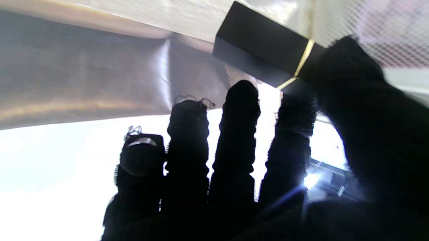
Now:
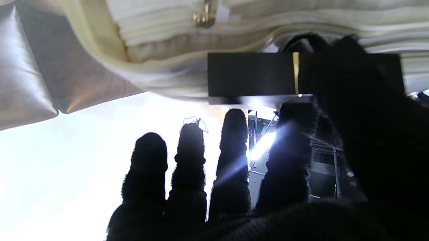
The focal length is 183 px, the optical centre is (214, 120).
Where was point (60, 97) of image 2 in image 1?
[176, 102]
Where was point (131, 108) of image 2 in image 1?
[213, 120]
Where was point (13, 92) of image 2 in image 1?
[155, 94]
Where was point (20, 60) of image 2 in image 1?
[164, 74]
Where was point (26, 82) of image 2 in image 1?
[163, 89]
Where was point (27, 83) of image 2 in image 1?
[163, 89]
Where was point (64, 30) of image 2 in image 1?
[189, 57]
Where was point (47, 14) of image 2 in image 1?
[183, 46]
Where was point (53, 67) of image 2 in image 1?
[177, 81]
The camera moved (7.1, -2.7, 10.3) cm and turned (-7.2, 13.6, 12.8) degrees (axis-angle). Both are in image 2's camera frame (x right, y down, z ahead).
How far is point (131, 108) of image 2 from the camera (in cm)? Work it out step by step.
Match in image 1: (213, 120)
Lens distortion: small
Without the rotation = (213, 120) rotated by (7.2, -13.6, -12.8) degrees = (166, 102)
Disparity in x = 166 - 131 = 35 px
Pixels from centre = 166 - 214 = -48 px
Depth = (focal length × move right - pixels from centre × move ahead) / disparity = (183 × 7.1 - (-48) × 10.3) / 35 = (1299.3 - (-494.4)) / 35 = 1793.7 / 35 = 51.2 cm
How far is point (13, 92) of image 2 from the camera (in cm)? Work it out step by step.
Match in image 1: (155, 94)
Lens distortion: too large to triangulate
Depth by eye ≈ 30.5 cm
